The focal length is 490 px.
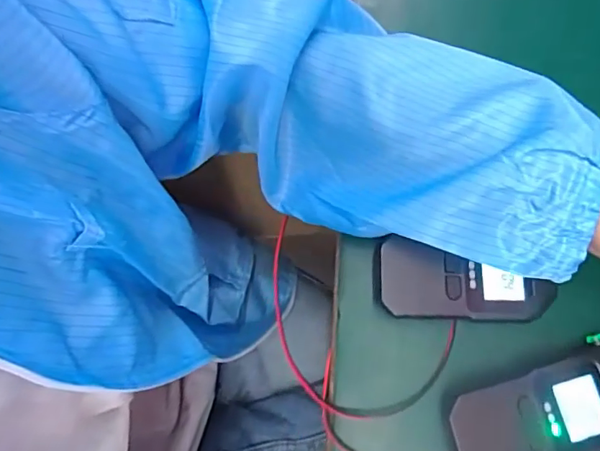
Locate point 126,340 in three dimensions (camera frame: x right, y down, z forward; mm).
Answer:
(-95, 62, 295)

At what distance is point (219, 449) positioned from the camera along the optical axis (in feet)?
1.530

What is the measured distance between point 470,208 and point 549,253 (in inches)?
1.95

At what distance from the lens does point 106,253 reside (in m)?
0.291

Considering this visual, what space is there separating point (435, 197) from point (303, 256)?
33.9cm

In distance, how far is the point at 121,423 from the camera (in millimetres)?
317

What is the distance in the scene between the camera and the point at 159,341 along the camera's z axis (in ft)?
1.087

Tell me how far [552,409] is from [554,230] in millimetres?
108

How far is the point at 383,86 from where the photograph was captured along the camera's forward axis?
0.302 meters

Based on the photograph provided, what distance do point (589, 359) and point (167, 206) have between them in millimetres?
272

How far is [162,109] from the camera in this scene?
28.1cm

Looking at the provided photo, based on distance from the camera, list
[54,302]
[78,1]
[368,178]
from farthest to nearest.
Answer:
[368,178], [54,302], [78,1]

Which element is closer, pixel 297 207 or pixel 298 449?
pixel 297 207

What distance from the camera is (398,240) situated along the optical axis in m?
0.314

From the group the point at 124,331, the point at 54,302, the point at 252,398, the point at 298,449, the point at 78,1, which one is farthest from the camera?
the point at 252,398

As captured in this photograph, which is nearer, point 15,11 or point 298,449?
point 15,11

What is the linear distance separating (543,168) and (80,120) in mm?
236

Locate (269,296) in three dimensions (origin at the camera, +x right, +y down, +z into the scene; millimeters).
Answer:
(-29, 69, 515)

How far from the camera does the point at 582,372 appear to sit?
29.3cm

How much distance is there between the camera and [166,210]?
1.005 ft

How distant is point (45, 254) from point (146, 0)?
0.460ft

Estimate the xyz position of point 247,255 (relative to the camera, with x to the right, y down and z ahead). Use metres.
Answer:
(-0.049, 0.027, 0.493)

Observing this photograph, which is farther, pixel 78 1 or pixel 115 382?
pixel 115 382
